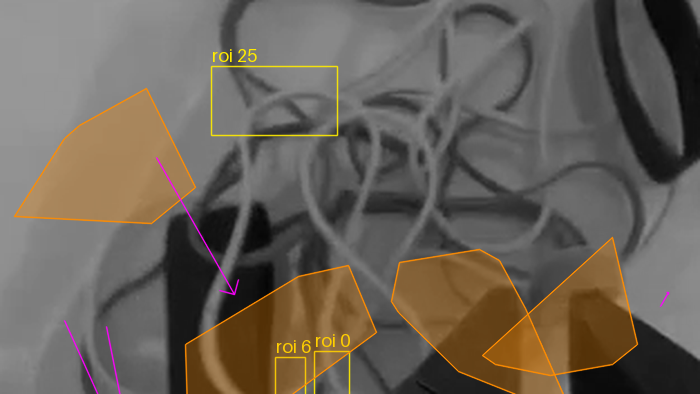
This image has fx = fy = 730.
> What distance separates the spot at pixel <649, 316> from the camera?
The spot at pixel <649, 316> sits about 17.2cm away.
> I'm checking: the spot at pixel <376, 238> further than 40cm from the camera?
no
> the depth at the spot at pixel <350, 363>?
Close to 17.6cm.
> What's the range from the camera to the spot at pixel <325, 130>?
I'd estimate 17.8cm.
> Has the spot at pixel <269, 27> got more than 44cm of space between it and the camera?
no
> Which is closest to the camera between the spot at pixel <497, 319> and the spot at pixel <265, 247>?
The spot at pixel <497, 319> sits closer.
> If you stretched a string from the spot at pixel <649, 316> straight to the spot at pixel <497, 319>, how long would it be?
About 9.8cm, straight-line.
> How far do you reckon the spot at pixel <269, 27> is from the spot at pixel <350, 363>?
roughly 8.7cm
